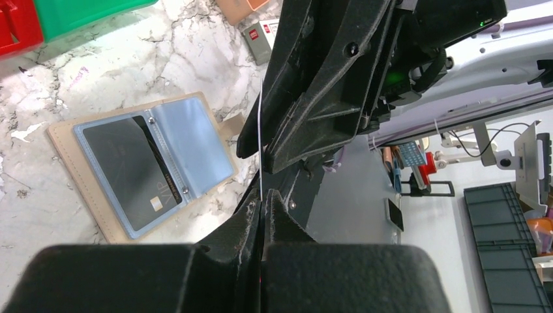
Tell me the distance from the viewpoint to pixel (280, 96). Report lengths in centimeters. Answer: 16.3 centimeters
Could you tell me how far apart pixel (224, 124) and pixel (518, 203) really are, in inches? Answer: 108.0 inches
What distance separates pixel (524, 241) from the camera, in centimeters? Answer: 204.2 centimeters
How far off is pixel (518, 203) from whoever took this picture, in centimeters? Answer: 221.7 centimeters
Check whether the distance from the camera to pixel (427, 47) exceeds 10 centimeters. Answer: yep
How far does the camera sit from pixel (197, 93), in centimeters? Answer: 31.4 centimeters
